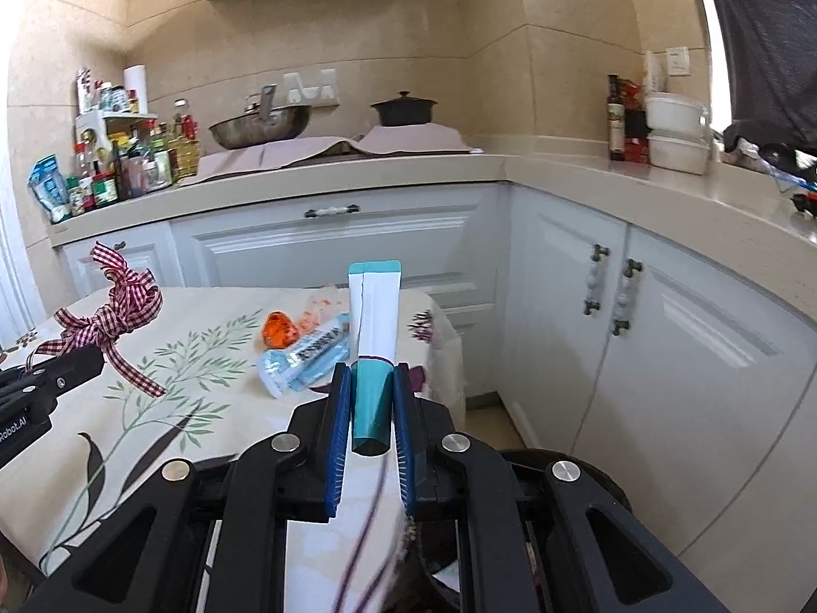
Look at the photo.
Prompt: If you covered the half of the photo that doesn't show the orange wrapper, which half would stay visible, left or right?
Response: left

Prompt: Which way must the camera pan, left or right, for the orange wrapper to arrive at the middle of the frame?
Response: left

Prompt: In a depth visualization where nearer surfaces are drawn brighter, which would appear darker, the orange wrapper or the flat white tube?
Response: the orange wrapper

